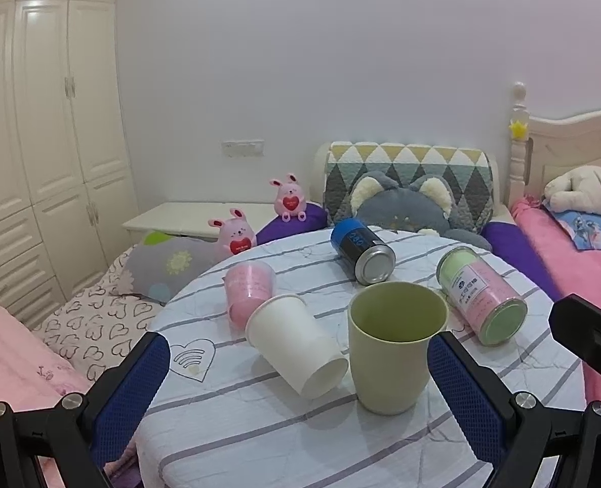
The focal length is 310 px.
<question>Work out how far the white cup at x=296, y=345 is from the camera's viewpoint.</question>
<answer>About 26.2 cm.</answer>
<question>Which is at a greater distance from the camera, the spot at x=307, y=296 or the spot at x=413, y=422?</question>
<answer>The spot at x=307, y=296.</answer>
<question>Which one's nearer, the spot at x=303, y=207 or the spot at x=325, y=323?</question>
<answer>The spot at x=325, y=323.</answer>
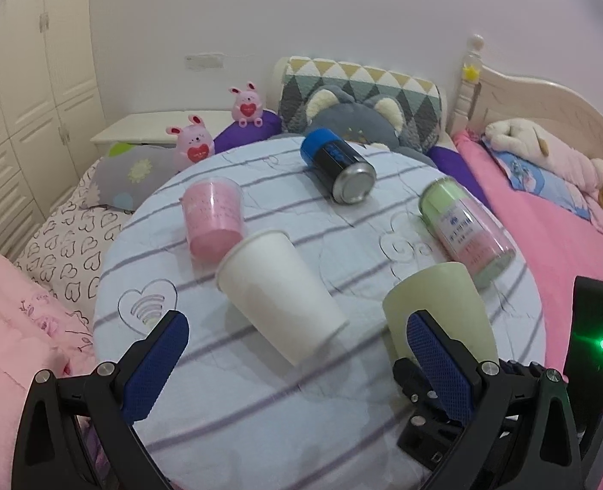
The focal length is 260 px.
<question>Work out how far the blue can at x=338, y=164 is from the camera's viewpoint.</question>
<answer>About 30.8 cm.</answer>
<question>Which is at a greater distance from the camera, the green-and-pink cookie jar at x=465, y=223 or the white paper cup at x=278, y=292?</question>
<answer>The green-and-pink cookie jar.</answer>
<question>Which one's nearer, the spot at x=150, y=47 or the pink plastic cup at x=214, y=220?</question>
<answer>The pink plastic cup at x=214, y=220.</answer>
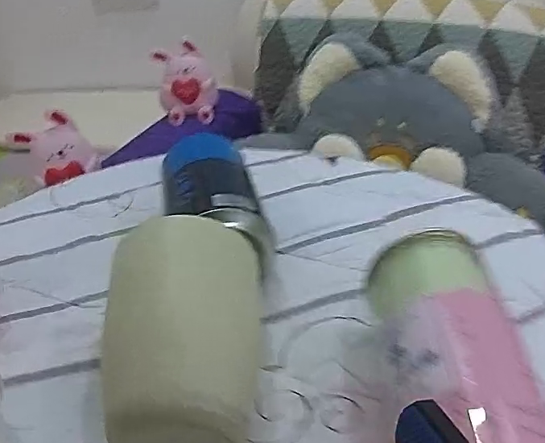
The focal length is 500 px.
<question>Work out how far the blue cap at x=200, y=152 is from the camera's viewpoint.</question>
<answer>About 33.4 cm.</answer>
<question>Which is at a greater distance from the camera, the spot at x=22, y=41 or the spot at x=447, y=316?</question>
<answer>The spot at x=22, y=41.</answer>
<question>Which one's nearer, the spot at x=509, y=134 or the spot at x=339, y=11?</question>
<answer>The spot at x=509, y=134.</answer>
